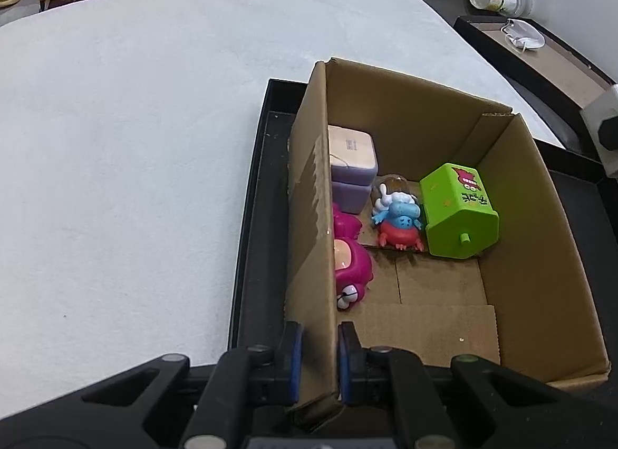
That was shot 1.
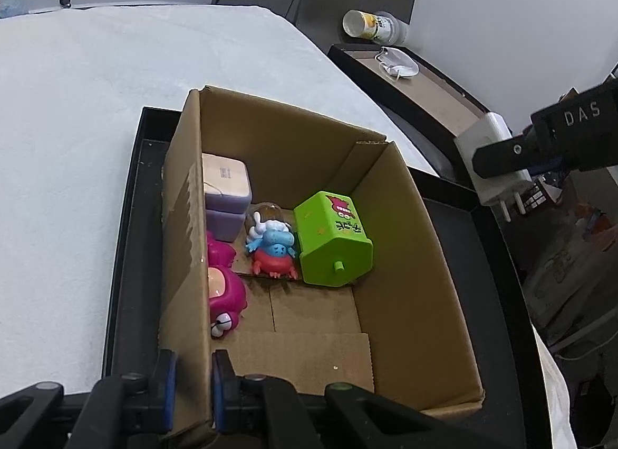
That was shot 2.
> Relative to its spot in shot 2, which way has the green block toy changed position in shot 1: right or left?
right
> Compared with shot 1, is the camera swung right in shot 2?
yes
